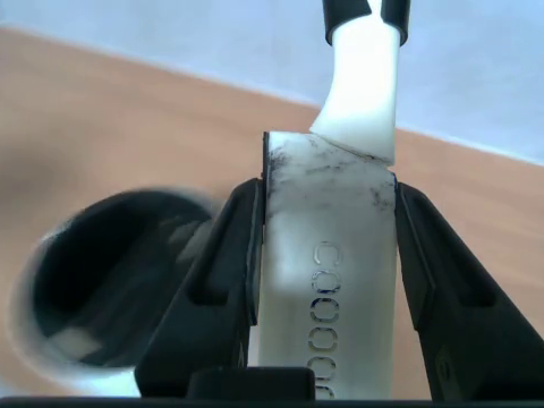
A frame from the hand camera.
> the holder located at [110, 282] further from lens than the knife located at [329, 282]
Yep
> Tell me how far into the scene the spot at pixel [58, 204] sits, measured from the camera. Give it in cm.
Roughly 59.5 centimeters
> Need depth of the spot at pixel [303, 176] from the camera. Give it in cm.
Roughly 11.8 centimeters
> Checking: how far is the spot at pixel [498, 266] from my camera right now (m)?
Roughly 0.487 meters
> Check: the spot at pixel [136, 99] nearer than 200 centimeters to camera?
Yep
